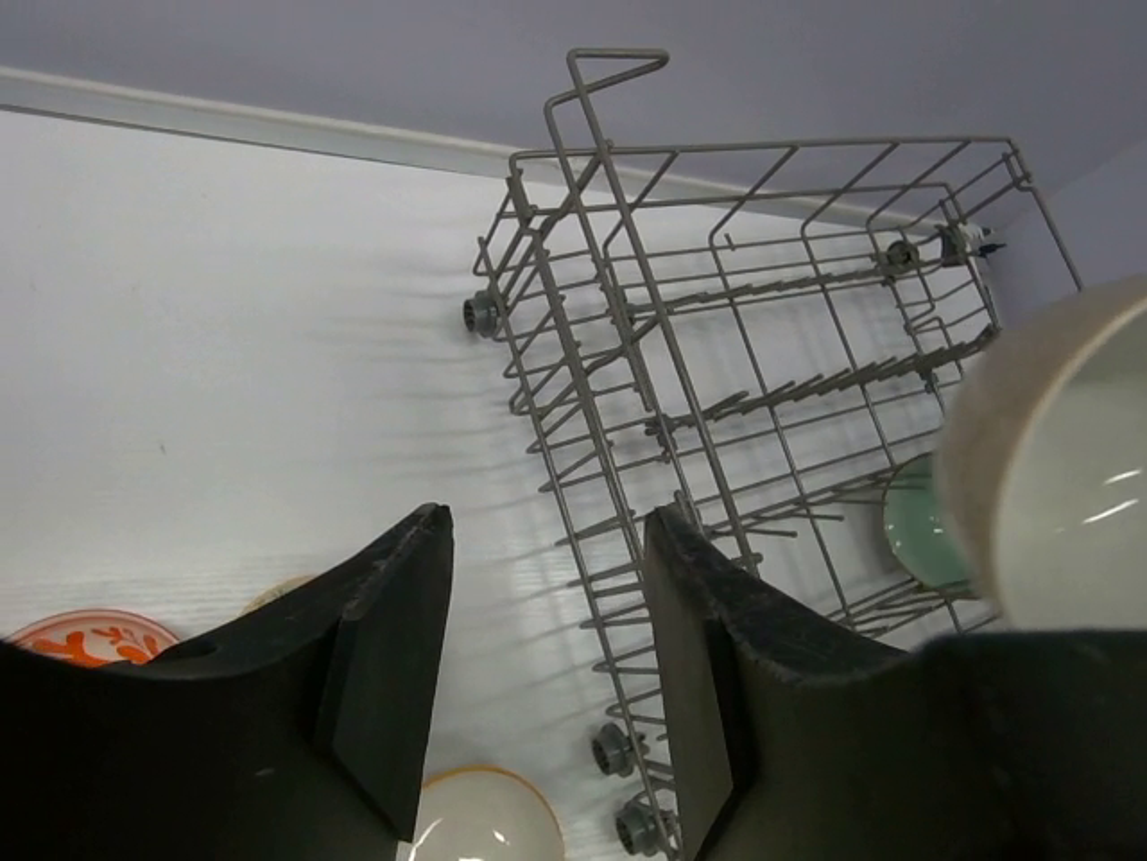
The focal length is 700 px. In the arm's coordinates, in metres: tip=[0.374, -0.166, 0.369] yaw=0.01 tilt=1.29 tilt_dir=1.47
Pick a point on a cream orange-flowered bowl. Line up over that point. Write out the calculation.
Cream orange-flowered bowl: at (90, 637)
Spot straight below the gripper: (377, 651)
Gap right in the picture ≈ -0.155 m
Gap up in the picture ≈ 0.001 m
Picture right, in the arm's axes = (cos(yaw), sin(yaw)) = (cos(0.01), sin(0.01)) = (1.000, 0.010)
Picture up, in the arm's axes = (-sin(yaw), cos(yaw)) = (-0.010, 1.000)
Move = gap right × picture right + gap up × picture up = -0.155 × (1.000, 0.010) + 0.001 × (-0.010, 1.000) = (-0.155, -0.001) m
New position = tip + move = (0.374, -0.166) + (-0.155, -0.001) = (0.219, -0.167) m
Distance to move = √((-0.155)² + (-0.001)²) = 0.155 m
Lined up before moving (within 0.02 m)? 0.155 ≥ 0.02, so no
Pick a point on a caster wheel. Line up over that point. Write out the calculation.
Caster wheel: at (479, 313)
Spot straight below the gripper: (377, 651)
Gap right in the picture ≈ 0.045 m
Gap up in the picture ≈ 0.236 m
Picture right, in the arm's axes = (cos(yaw), sin(yaw)) = (cos(0.01), sin(0.01)) = (1.000, 0.010)
Picture up, in the arm's axes = (-sin(yaw), cos(yaw)) = (-0.010, 1.000)
Move = gap right × picture right + gap up × picture up = 0.045 × (1.000, 0.010) + 0.236 × (-0.010, 1.000) = (0.043, 0.236) m
New position = tip + move = (0.374, -0.166) + (0.043, 0.236) = (0.417, 0.070) m
Distance to move = √(0.043² + 0.236²) = 0.240 m
Lined up before moving (within 0.02 m)? 0.240 ≥ 0.02, so no
